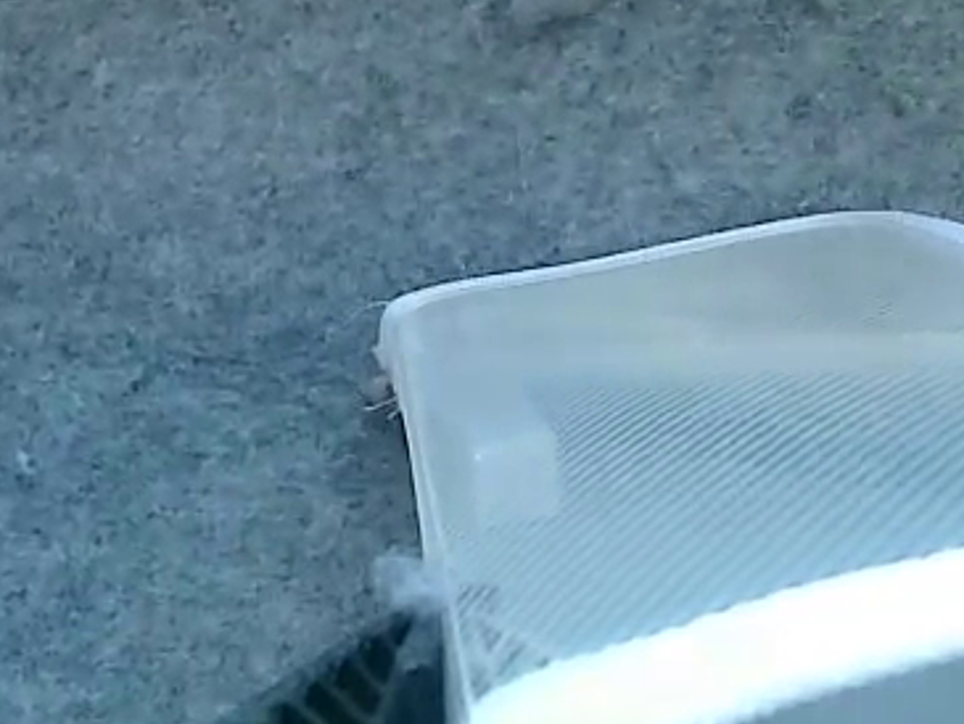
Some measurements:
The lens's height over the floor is 27.6 cm.
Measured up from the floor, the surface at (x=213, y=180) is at 0.0 cm.
